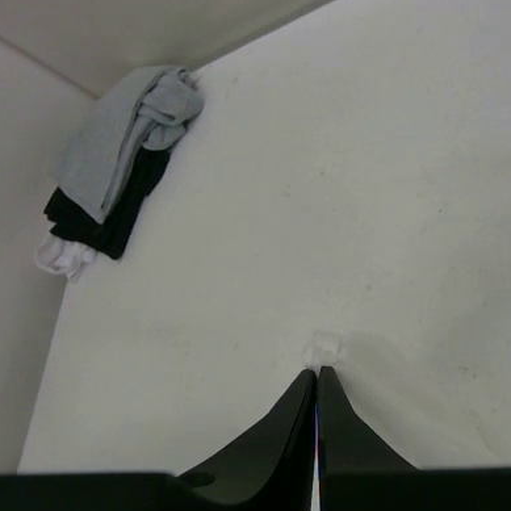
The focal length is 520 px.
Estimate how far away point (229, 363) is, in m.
0.47
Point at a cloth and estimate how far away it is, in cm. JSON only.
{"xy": [143, 112], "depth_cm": 62.3}
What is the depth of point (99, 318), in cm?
64.9
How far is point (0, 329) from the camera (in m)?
0.72
